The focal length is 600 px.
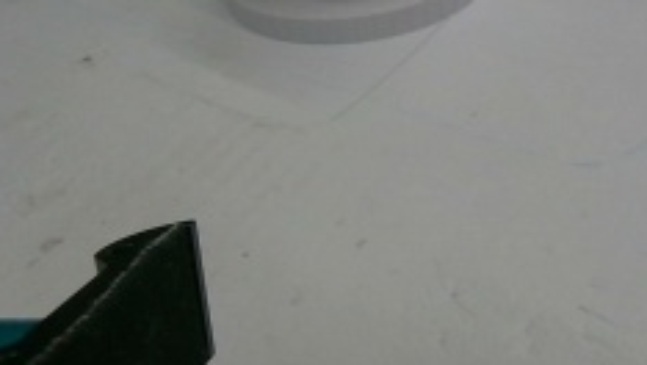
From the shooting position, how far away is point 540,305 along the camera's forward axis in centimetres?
19.3

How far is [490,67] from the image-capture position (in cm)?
29.7

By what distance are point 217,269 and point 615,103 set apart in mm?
187

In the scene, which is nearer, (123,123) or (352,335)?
(352,335)

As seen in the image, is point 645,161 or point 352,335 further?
point 645,161

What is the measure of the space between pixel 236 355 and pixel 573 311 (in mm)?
114

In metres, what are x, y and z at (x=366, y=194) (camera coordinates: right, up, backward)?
(0.018, -0.005, -0.248)

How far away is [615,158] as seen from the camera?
0.772 ft

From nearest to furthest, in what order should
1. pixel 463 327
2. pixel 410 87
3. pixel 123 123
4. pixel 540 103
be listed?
1. pixel 463 327
2. pixel 540 103
3. pixel 410 87
4. pixel 123 123

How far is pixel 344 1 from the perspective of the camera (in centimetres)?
34.3

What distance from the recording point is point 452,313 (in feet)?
0.652

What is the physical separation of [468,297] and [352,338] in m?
0.042

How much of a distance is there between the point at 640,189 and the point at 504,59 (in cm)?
10.8

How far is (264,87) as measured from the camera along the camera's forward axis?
0.319 m

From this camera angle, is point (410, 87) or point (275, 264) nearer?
point (275, 264)

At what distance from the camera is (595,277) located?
0.644 feet

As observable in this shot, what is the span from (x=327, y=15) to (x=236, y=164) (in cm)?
10.7

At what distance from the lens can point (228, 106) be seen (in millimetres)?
312

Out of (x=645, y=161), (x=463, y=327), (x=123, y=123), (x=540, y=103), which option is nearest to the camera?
(x=463, y=327)

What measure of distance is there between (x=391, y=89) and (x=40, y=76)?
7.89 inches

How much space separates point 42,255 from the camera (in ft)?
0.848

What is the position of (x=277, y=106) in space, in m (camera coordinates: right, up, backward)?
(-0.021, 0.037, -0.305)

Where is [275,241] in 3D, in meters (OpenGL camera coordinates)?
(-0.018, -0.023, -0.239)
